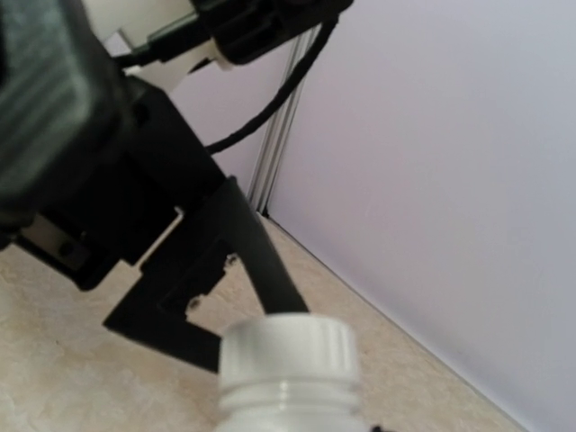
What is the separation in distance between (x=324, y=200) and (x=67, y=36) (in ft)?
2.568

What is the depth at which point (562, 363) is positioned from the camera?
0.515 metres

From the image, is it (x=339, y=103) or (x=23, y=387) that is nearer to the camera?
(x=23, y=387)

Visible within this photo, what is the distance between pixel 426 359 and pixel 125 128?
2.087 ft

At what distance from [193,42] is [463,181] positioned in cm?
55.5

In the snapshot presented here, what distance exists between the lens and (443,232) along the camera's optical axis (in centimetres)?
64.4

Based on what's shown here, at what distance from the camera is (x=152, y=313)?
0.148 metres

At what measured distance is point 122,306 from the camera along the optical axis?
0.497ft

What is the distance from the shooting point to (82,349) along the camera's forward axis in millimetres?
442

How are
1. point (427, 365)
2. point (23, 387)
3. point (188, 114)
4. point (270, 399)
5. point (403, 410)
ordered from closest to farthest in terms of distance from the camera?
point (270, 399) → point (23, 387) → point (403, 410) → point (427, 365) → point (188, 114)

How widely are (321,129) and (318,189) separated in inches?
4.31

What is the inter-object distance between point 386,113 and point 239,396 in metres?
0.682

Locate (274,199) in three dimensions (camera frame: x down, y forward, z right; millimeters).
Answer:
(-35, 932, -19)

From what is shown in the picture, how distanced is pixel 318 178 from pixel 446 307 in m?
0.327

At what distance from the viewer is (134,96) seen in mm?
127

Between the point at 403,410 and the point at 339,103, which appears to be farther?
the point at 339,103

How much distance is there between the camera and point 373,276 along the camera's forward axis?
0.742m

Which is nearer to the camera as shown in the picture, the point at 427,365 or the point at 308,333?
the point at 308,333

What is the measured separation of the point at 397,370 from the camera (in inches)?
22.39

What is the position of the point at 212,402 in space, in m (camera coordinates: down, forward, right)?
(0.186, 0.436, -0.070)

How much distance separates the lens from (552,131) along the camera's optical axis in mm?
520

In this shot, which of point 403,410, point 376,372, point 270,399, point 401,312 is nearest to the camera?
point 270,399

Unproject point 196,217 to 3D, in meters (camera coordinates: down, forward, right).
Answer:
(0.000, 0.158, -0.030)
